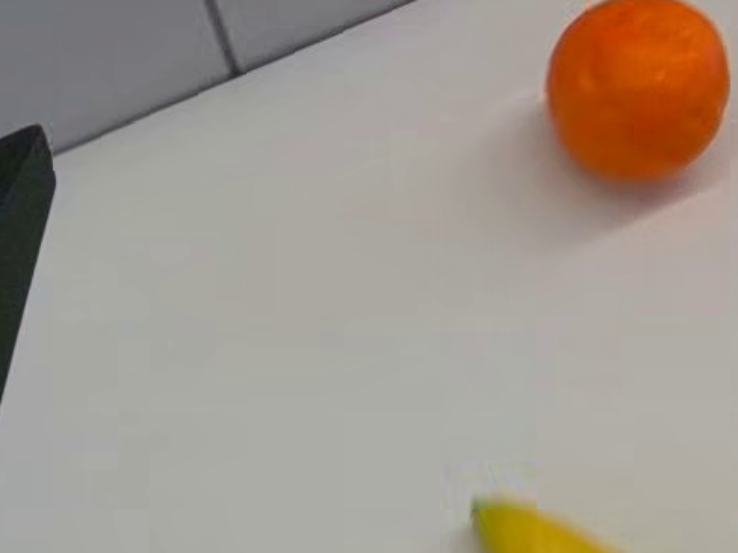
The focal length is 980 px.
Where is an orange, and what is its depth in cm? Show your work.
Pixel: (635, 79)
Endpoints: (546, 87), (729, 87)
Size in the image = 729 - 546 = 183 px
True size ≈ 7.3 cm
Distance = focal length × true size / size in the image = 980 × 7.3 / 183 = 39.1 cm
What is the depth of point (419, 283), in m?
0.43
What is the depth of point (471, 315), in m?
0.41
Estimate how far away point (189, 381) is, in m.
0.41
